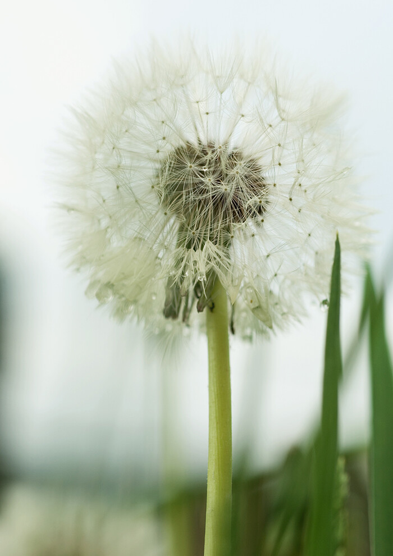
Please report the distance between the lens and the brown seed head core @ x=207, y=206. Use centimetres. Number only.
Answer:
9.9
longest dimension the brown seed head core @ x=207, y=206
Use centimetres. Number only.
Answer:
2.5
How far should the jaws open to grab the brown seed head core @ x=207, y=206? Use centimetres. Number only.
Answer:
1.5
